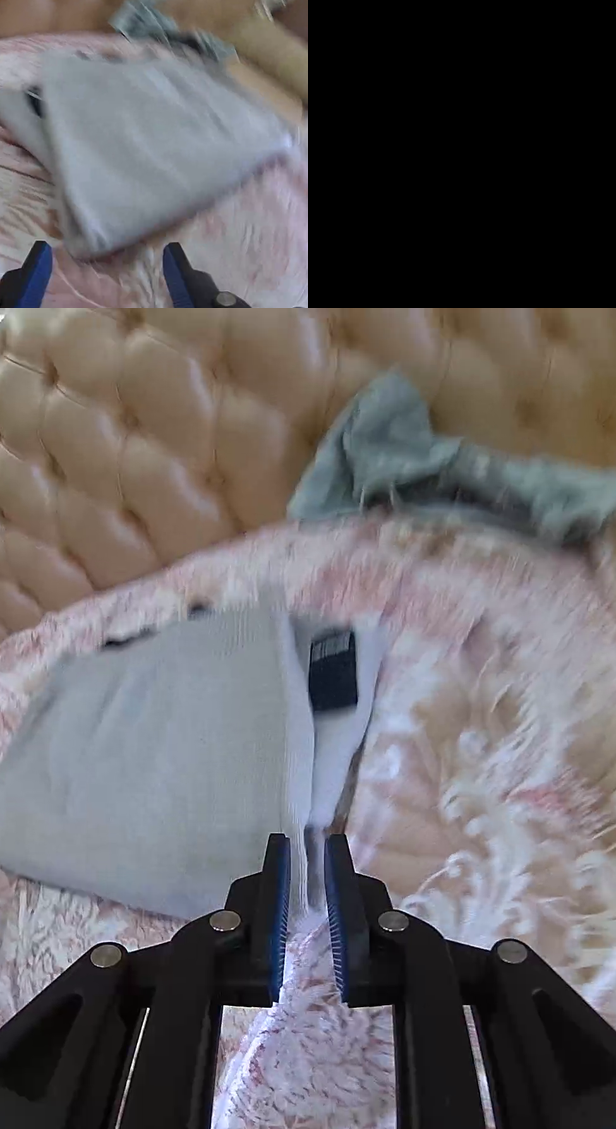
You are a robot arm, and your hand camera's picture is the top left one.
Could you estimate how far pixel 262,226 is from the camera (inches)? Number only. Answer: 9.1
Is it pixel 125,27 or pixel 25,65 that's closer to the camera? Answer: pixel 25,65
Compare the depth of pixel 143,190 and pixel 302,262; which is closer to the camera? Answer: pixel 143,190
